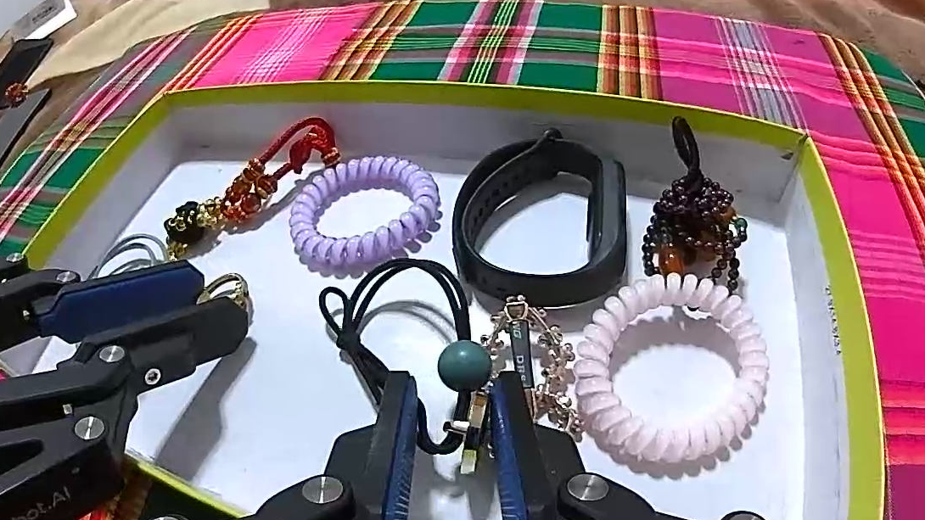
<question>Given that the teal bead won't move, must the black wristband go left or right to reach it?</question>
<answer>Left</answer>
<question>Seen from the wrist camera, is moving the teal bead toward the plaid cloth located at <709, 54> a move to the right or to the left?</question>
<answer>Right</answer>
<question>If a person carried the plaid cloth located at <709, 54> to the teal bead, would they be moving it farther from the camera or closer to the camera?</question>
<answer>Closer</answer>
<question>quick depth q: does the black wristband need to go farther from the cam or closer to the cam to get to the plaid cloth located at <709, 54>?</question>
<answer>Farther</answer>
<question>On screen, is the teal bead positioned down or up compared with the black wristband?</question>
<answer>Down</answer>
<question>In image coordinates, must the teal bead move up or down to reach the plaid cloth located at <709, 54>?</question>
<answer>Up</answer>
